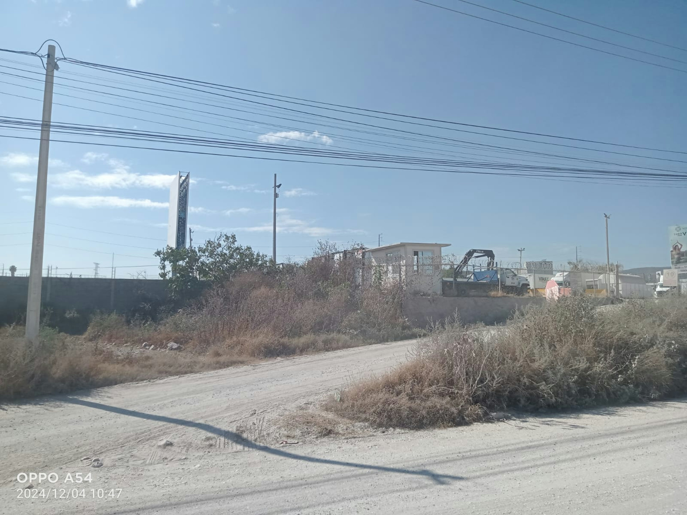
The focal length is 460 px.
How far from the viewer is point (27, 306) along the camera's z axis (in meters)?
11.1

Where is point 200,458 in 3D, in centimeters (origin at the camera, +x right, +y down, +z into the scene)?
(-193, 271, 620)

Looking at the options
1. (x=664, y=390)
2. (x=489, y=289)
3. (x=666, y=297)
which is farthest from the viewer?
(x=489, y=289)

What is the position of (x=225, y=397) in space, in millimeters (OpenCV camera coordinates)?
(-2398, 2853, 9359)

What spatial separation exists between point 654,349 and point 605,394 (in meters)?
1.83

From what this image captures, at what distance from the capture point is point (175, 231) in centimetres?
2641

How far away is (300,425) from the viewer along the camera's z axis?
7.45 meters

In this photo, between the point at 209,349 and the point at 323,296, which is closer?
the point at 209,349

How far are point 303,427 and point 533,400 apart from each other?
4373 mm

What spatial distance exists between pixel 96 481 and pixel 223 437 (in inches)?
75.2

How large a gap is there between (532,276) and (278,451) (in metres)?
25.5

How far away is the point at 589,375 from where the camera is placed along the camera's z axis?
9.07 m

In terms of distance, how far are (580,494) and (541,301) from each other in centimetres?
1454

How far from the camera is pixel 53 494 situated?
5098 mm

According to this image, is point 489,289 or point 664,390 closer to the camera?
point 664,390

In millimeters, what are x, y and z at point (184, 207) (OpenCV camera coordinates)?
(-9234, -2929, 26781)

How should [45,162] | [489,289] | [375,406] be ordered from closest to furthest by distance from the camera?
1. [375,406]
2. [45,162]
3. [489,289]

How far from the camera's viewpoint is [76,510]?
15.4 ft

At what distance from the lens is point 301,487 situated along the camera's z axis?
514 centimetres

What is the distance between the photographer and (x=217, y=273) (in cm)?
2245

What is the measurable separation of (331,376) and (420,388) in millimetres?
3392

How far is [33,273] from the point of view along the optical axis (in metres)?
11.4

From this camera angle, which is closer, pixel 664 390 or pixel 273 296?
pixel 664 390
